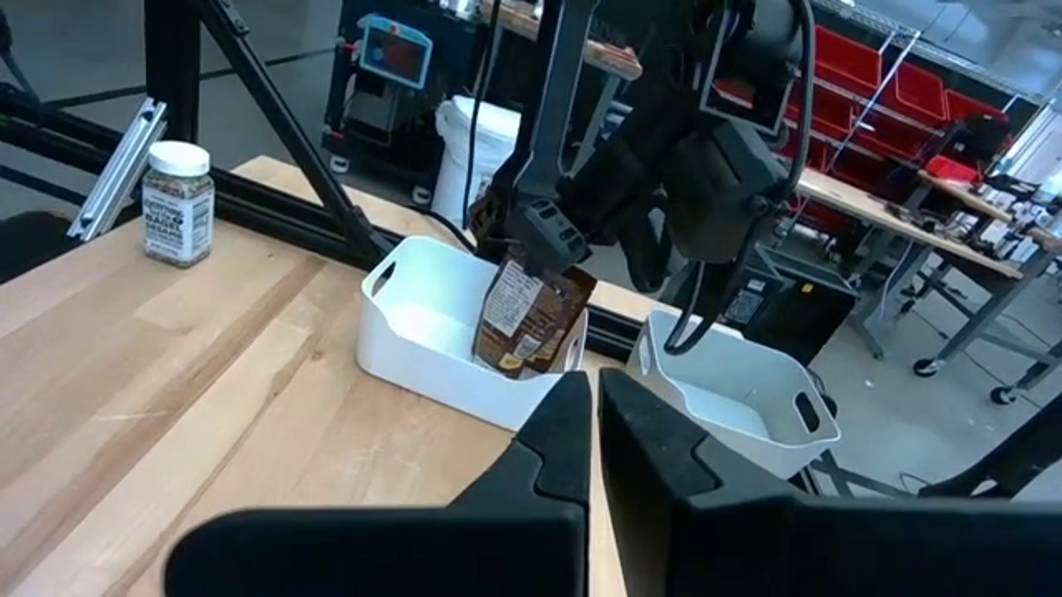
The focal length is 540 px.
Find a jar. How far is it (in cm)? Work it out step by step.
Position in the image: (178, 183)
Edges: (177, 141), (177, 264)
Size in the image = 264 - 141 = 123 px
Real size: about 11.0 cm
Depth = focal length * real size / size in the image = 540 * 11.0 / 123 = 48.3 cm
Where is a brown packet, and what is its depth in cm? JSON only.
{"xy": [528, 309], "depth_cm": 44.8}
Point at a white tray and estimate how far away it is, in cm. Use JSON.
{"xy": [425, 284], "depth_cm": 56.8}
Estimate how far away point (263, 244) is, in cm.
57.7
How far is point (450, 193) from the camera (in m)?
2.231
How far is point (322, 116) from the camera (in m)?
2.933
